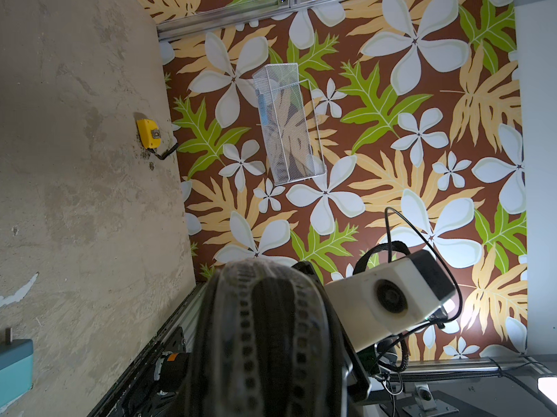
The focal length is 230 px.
(1) Which object has the greater depth, point (497,105) or point (13,186)?
Solution: Point (497,105)
(2) How much is the distance from point (497,105) to point (13,186) (centimeters)?
Solution: About 100.8 cm
(3) Looking at this photo, what's the depth of point (494,62) (centimeters)?
Solution: About 66.5 cm
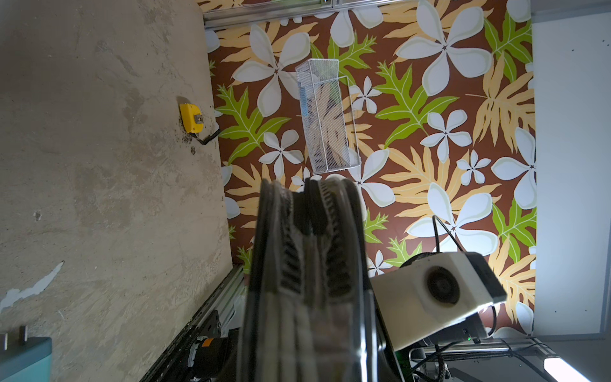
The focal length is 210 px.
(4) How much is the distance from point (528,293) to point (427,185) (centimeters)?
Solution: About 45.4 cm
(5) Looking at this photo, what's the depth of point (520,364) (centimeters)?
Solution: About 64.2 cm
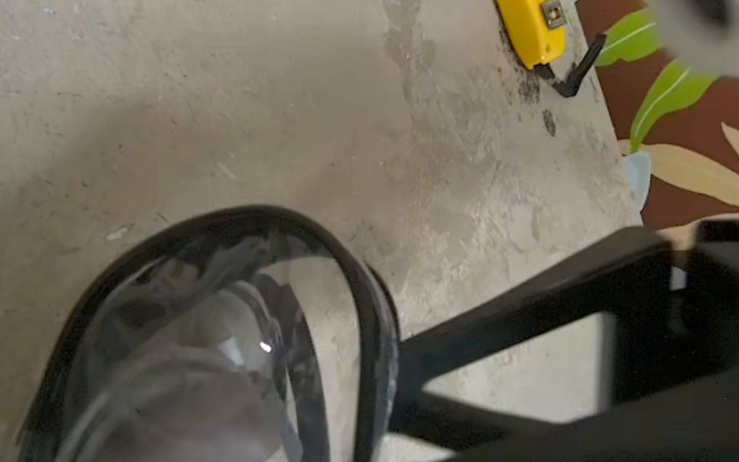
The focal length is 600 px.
(6) How much is the distance from point (566,204) to point (442,273) (centimeters)?
Solution: About 16.8 cm
(7) Looking at this photo, what's the depth of point (566,204) (centimeters)?
Solution: About 40.9 cm
